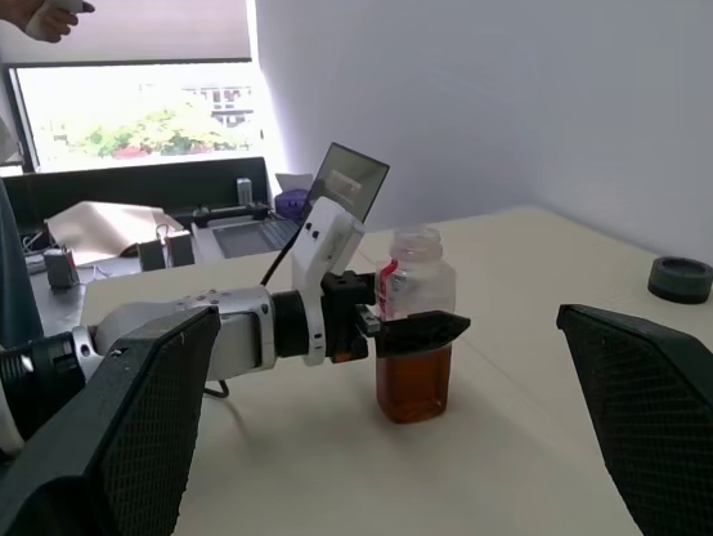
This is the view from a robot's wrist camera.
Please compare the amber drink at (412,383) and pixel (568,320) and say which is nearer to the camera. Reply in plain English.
The nearer to the camera, of the amber drink at (412,383) and pixel (568,320), is pixel (568,320).

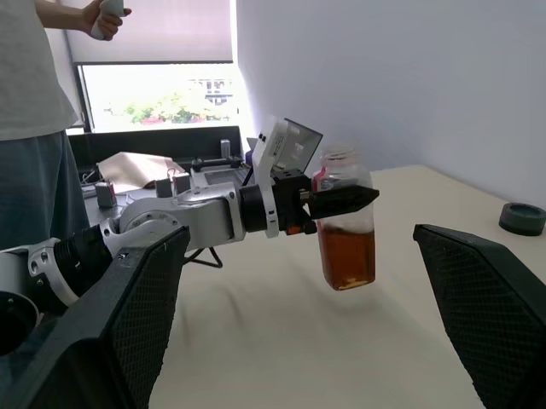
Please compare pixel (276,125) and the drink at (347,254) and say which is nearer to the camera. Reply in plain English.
The nearer to the camera, of pixel (276,125) and the drink at (347,254), is pixel (276,125).

